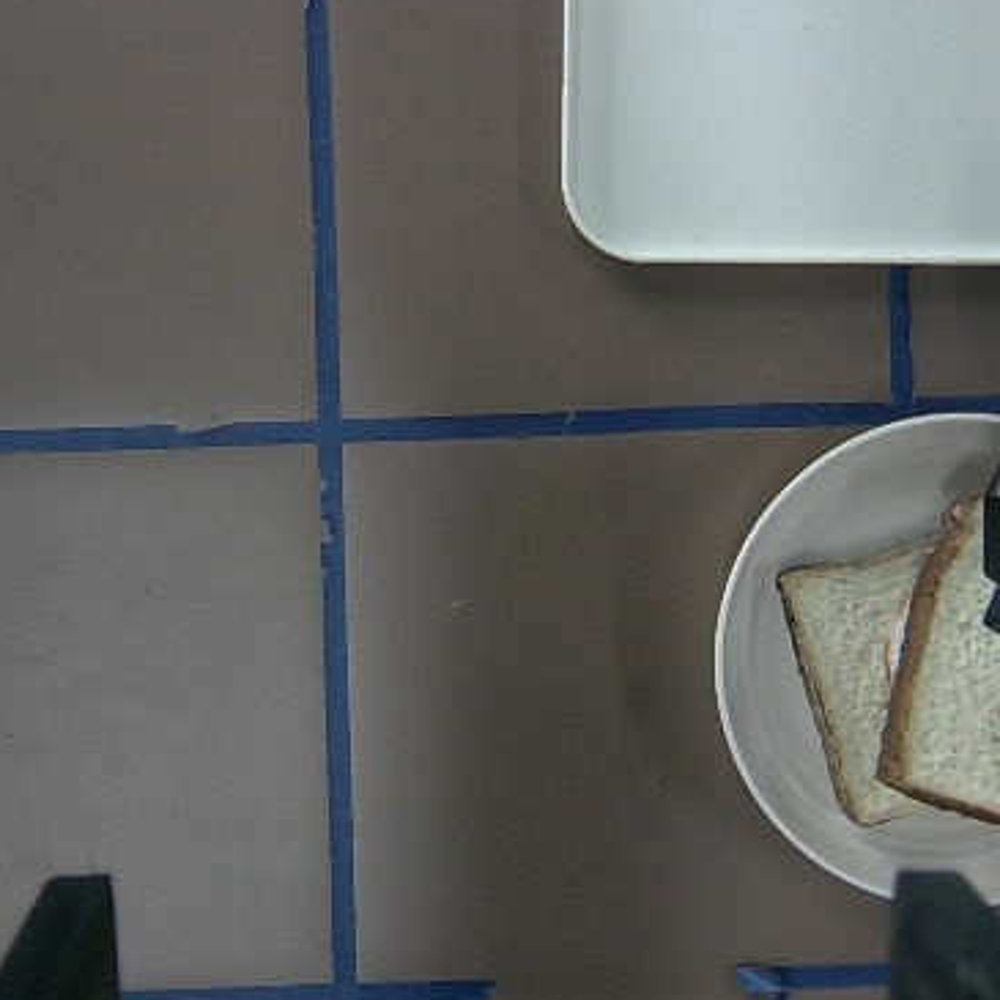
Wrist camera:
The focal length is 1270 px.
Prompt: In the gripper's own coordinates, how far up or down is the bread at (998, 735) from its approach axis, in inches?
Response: 3.4 inches down

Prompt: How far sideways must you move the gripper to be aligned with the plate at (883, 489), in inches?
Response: 7.3 inches to the right

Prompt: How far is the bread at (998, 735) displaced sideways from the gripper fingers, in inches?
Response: 8.4 inches to the right

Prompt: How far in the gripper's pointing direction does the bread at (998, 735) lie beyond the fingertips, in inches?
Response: 12.3 inches

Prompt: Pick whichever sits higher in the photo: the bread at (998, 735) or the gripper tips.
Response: the bread at (998, 735)

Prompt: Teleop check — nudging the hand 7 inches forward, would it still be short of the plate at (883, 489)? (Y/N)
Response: Y

